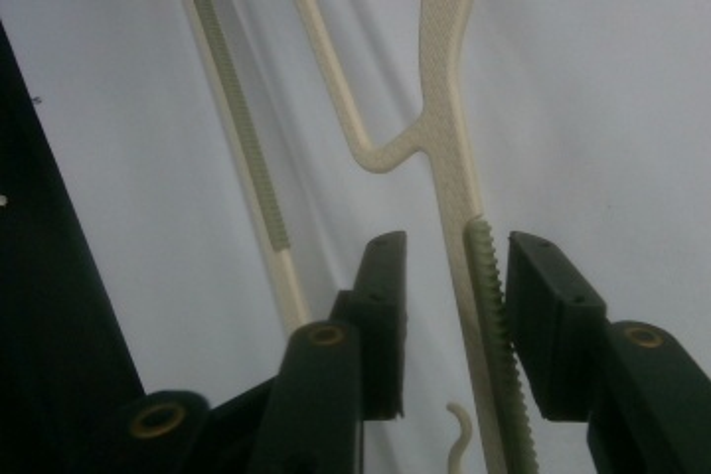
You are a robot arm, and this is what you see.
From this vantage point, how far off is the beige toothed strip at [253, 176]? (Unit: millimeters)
169 mm

